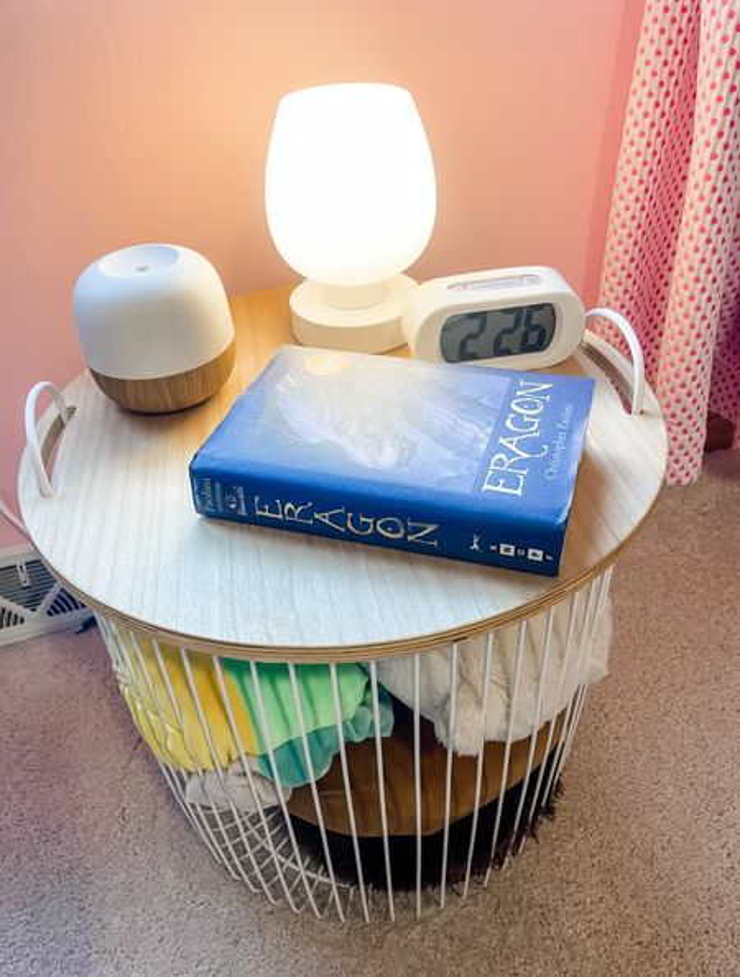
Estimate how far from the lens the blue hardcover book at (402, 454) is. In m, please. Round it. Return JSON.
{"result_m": 0.84}

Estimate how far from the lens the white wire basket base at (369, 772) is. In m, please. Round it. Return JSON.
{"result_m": 0.96}

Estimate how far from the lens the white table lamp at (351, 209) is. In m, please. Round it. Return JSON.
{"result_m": 0.96}

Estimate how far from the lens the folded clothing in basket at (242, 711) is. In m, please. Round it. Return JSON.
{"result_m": 0.87}

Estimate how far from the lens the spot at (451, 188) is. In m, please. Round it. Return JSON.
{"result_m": 1.21}

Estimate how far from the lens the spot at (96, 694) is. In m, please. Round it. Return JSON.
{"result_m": 1.23}

